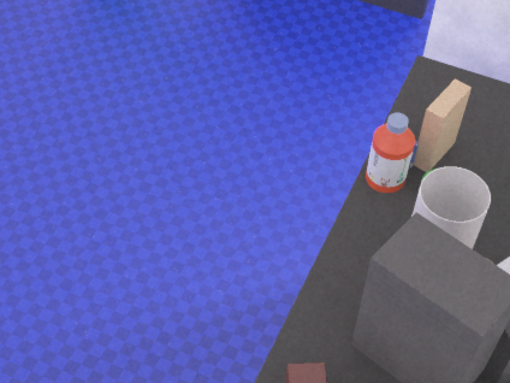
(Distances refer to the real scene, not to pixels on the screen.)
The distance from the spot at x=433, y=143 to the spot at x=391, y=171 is 79 mm.
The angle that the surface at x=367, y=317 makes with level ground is 90°.
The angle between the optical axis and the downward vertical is 38°.
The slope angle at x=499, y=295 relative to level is 0°.
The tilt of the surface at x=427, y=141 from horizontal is 90°.
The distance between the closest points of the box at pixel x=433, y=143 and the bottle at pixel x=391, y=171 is 21 mm.
